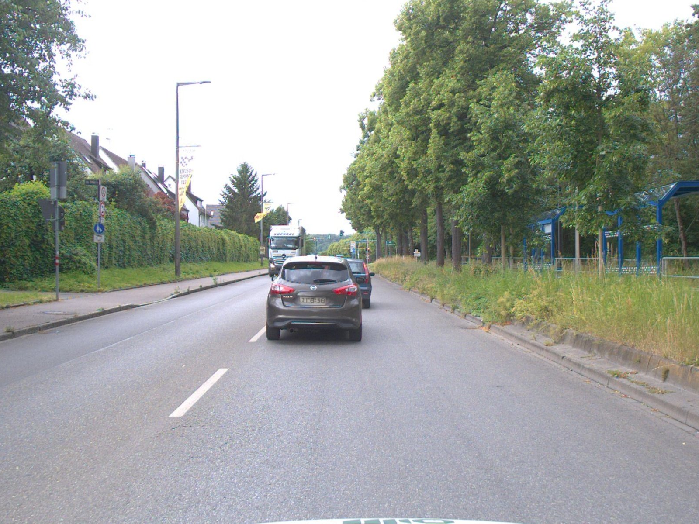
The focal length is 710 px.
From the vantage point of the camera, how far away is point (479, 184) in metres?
22.6

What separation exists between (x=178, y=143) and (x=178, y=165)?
1.22 metres

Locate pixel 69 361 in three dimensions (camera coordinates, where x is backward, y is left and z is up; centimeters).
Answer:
(-1074, 423, -144)

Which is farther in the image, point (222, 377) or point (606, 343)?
point (606, 343)

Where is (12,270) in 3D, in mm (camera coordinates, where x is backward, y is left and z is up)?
(-27604, 13089, -325)

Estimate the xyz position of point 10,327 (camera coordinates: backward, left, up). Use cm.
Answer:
(-1520, 724, -133)

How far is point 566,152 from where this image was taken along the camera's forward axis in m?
14.9

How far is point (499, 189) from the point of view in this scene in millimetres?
22820

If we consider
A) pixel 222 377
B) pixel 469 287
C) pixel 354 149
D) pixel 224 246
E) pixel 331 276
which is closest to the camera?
pixel 222 377

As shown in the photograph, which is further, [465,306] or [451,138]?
[451,138]

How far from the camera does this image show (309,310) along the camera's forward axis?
1224 centimetres

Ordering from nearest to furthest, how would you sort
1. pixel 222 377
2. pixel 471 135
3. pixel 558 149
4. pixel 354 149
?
pixel 222 377 < pixel 558 149 < pixel 471 135 < pixel 354 149

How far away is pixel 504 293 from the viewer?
16106 millimetres

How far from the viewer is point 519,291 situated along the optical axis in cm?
1521

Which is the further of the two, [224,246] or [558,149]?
[224,246]

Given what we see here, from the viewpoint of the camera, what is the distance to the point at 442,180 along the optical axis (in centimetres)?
2938

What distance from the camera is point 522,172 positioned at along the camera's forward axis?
2285cm

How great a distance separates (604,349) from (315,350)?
4.60 metres

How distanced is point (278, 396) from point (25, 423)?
2577 millimetres

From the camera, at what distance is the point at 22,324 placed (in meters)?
15.8

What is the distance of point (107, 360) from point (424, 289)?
19521mm

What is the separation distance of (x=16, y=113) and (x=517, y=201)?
14.8m

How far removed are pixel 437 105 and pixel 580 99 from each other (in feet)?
50.0
